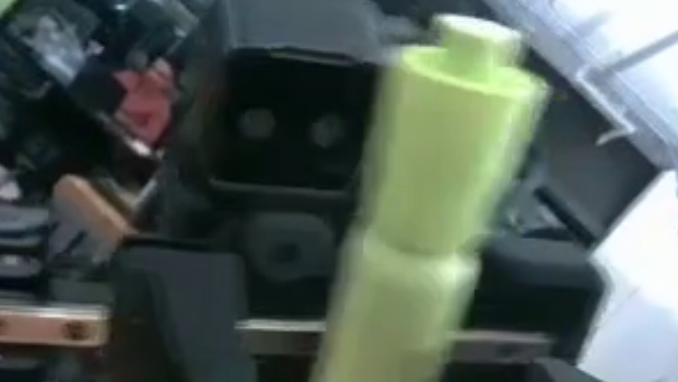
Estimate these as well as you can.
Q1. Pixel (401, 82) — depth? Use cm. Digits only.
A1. 9.6

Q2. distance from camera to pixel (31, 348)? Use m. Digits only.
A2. 0.194

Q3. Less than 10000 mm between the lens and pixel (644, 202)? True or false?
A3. True.

